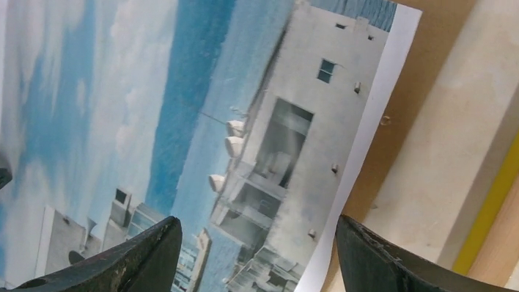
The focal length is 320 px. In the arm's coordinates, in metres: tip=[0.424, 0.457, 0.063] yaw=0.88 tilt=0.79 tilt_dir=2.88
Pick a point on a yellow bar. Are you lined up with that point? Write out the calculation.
Yellow bar: at (482, 221)
Spot straight below the gripper: (283, 204)
Offset right in the picture ≈ 0.098 m
Offset up in the picture ≈ 0.002 m
Picture right, in the arm's axes = (cos(yaw), sin(yaw)) = (cos(0.88), sin(0.88)) = (0.637, 0.771)
Picture up, in the arm's axes = (-sin(yaw), cos(yaw)) = (-0.771, 0.637)
Move = offset right × picture right + offset up × picture up = 0.098 × (0.637, 0.771) + 0.002 × (-0.771, 0.637) = (0.061, 0.077) m
Target = tip + move = (0.424, 0.457) + (0.061, 0.077) = (0.485, 0.534) m
Length of the move = √(0.061² + 0.077²) = 0.098 m
Lined up (within 0.02 m)? 0.098 ≥ 0.02, so no
